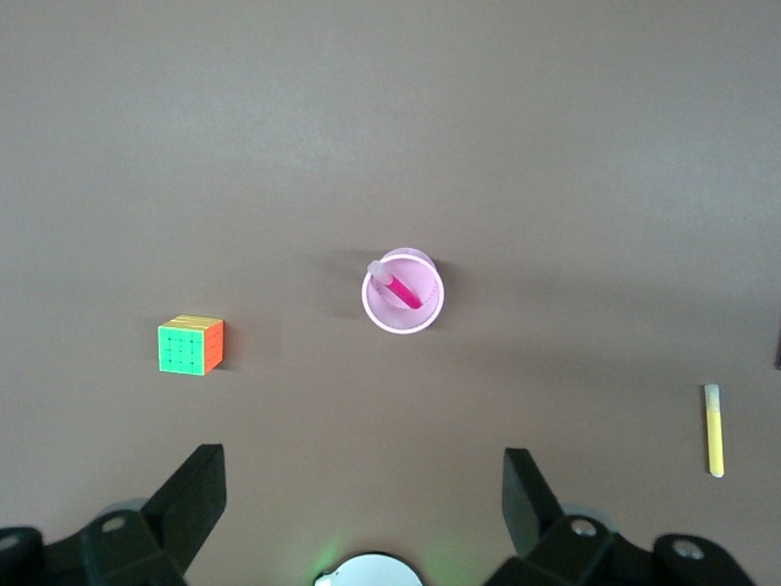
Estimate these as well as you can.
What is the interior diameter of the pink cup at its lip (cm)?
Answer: 8.3 centimeters
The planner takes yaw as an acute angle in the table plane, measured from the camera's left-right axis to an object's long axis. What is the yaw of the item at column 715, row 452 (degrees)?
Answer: 81 deg
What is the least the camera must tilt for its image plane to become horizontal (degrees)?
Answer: 12 deg
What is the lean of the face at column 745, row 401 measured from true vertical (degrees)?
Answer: 90 deg
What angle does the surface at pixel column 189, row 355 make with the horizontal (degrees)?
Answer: 0 deg
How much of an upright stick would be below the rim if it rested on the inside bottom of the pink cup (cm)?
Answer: 8.3 centimeters
